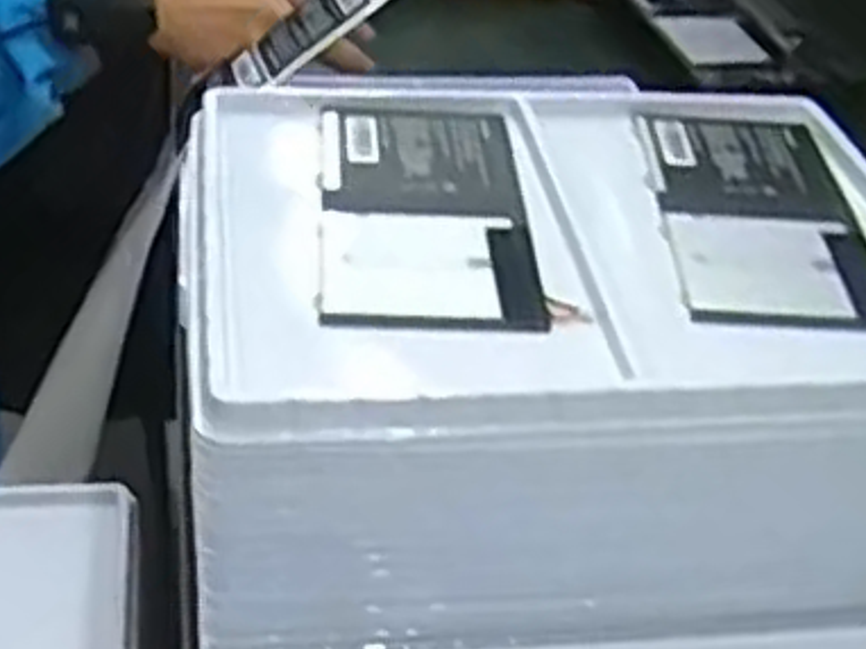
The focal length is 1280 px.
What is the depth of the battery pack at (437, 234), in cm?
57.1
